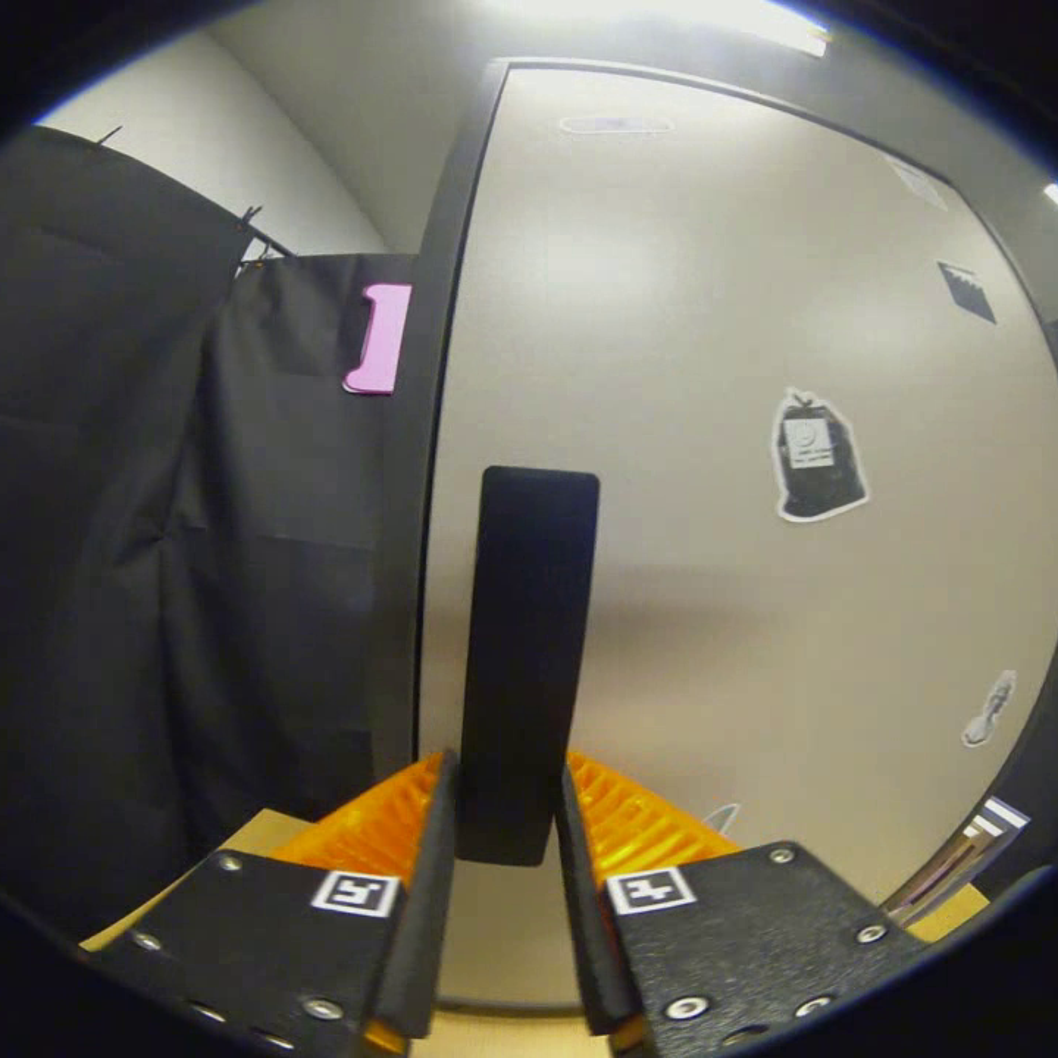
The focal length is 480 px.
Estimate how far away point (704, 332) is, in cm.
12.9
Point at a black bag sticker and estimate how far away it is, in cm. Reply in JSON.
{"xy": [817, 465], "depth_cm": 13.2}
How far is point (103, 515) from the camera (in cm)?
62.3
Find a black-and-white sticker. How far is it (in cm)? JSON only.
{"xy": [648, 891], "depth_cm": 5.6}
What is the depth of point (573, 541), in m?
0.116
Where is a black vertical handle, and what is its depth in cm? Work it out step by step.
Pixel: (537, 531)
Opposite edges: (467, 662), (578, 671)
Size in the image = √((578 - 467)² + (671 - 662)²) = 111 px
Physical size ≈ 2.9 cm
Depth = focal length × physical size / size in the image = 480 × 2.9 / 111 = 12.5 cm
